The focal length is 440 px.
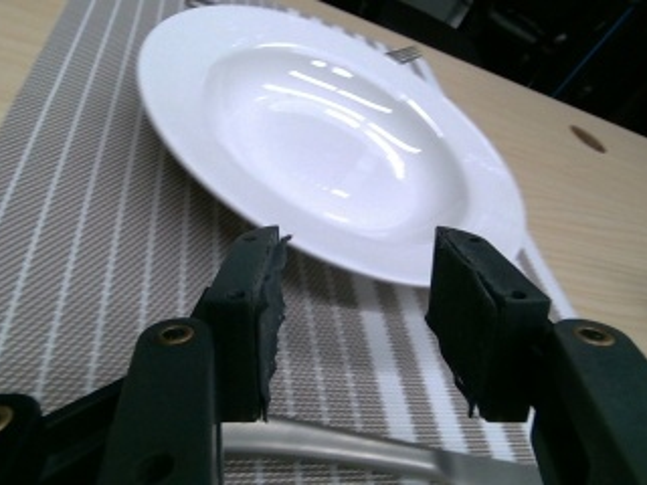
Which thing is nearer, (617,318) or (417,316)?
(417,316)

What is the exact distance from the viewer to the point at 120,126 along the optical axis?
208 mm

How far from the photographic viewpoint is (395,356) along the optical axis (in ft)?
0.61

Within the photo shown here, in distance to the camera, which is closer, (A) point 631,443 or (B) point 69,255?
(A) point 631,443

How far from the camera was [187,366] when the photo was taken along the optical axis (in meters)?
0.06

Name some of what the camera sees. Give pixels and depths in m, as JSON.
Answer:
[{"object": "white plate", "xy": [328, 130], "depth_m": 0.273}, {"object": "striped mat", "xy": [45, 221], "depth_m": 0.160}]

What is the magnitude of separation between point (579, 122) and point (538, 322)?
577mm

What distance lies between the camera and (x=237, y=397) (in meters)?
0.08

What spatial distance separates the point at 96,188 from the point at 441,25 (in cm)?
145.6

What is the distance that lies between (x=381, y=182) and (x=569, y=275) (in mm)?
143

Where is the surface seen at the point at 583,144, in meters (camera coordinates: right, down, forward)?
(0.293, -0.110, 0.493)

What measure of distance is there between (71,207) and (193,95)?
72mm

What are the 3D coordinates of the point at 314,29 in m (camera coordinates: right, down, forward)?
(-0.006, -0.139, 0.286)

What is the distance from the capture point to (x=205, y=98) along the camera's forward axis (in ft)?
0.69

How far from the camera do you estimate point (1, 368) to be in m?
0.12

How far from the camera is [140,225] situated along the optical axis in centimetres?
17.6

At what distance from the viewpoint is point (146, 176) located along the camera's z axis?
19.4 cm

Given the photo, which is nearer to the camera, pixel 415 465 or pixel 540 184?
pixel 415 465
